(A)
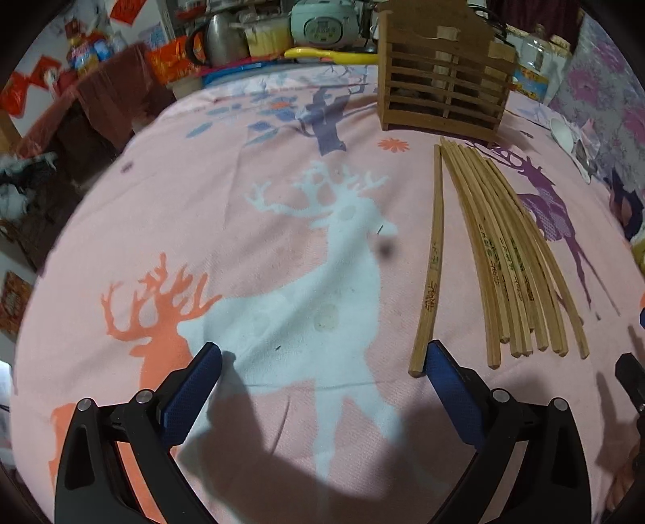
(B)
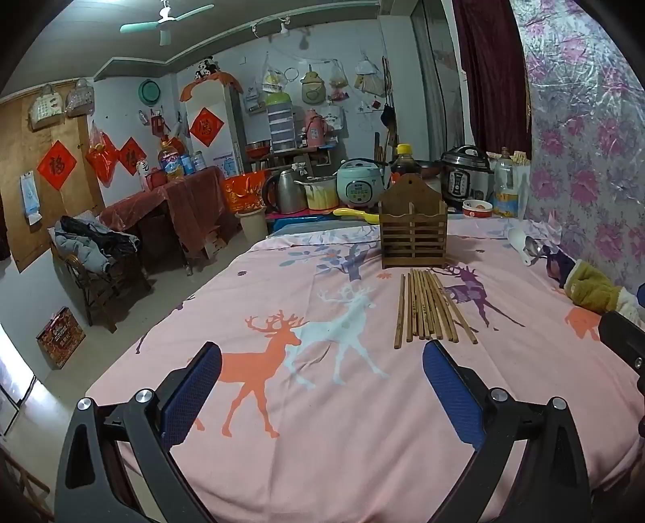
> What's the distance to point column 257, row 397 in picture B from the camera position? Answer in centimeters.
25 cm
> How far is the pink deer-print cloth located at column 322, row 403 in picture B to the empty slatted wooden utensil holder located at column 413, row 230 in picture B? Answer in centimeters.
38 cm
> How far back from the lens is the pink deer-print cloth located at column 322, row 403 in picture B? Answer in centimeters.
24 cm
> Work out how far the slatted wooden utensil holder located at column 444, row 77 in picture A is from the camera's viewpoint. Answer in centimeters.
17 cm
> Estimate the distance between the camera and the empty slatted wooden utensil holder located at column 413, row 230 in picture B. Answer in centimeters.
48 cm
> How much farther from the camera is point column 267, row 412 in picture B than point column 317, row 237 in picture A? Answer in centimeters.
8 cm
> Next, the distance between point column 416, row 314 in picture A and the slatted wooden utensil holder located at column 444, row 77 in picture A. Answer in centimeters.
23 cm
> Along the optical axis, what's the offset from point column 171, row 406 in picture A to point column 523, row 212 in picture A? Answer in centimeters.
10 cm
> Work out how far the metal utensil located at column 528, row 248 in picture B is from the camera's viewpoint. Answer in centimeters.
49 cm
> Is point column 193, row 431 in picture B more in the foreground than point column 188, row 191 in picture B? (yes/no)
yes
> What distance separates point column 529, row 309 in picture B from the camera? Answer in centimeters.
31 cm
